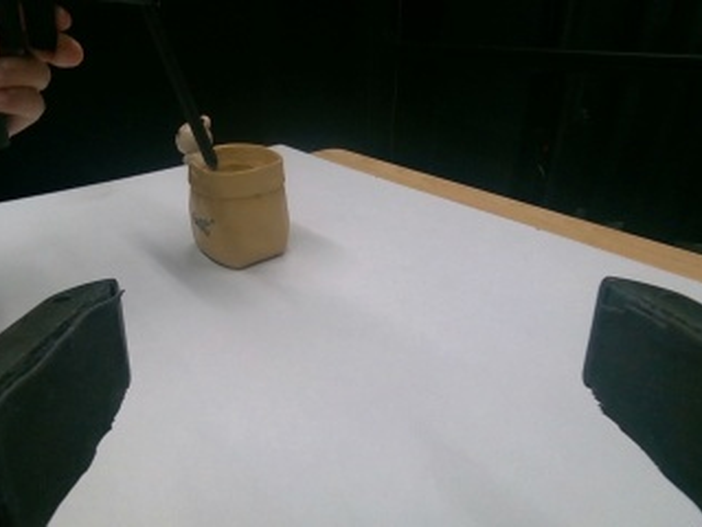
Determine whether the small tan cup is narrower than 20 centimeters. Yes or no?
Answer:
yes
